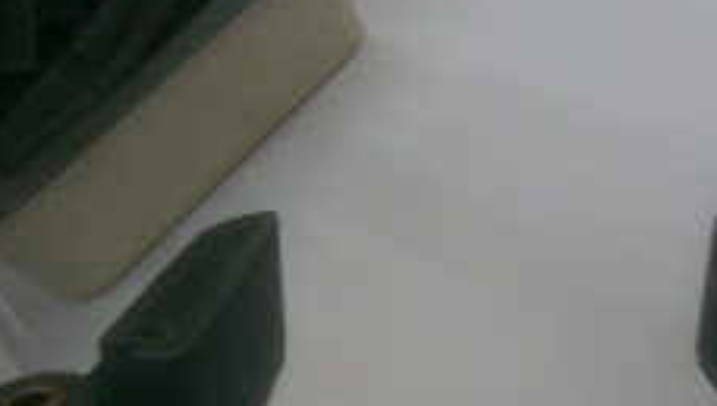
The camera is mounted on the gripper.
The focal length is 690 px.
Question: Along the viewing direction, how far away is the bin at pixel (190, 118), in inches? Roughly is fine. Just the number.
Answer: 15

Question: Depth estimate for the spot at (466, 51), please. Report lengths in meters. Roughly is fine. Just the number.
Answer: 0.40

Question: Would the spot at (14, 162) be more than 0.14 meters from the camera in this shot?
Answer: Yes.

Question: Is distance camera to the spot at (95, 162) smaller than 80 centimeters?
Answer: Yes.

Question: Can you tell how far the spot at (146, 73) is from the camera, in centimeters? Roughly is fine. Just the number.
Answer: 36

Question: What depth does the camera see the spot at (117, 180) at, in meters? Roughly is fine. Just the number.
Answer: 0.37

